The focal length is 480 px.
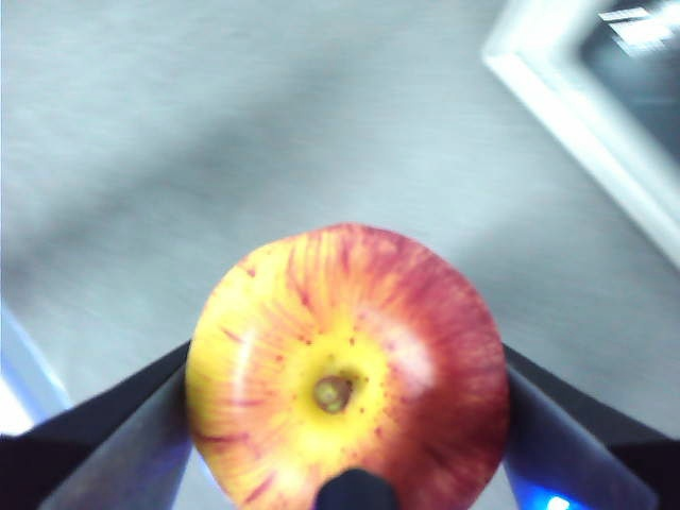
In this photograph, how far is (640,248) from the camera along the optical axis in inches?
14.29

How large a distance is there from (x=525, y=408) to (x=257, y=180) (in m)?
0.284

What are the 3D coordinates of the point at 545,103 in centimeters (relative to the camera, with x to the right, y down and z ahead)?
(14.6, -11.2, 35.8)

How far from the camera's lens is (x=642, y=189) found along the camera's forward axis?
0.341m

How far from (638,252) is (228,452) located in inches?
14.30

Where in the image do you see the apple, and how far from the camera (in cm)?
(345, 372), 9.1 cm

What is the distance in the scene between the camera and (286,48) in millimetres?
381

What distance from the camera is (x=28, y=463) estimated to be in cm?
6.7

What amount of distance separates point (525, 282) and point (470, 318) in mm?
276

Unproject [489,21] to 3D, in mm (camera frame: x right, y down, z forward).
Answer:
(115, -190, 394)

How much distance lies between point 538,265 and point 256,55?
10.62 inches

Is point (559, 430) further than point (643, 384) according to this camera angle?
No

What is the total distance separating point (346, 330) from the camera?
92 millimetres

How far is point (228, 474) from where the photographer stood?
0.304 feet

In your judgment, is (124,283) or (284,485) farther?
(124,283)

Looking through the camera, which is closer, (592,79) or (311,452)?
(311,452)

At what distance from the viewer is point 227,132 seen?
1.192 ft

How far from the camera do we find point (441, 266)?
0.100 metres
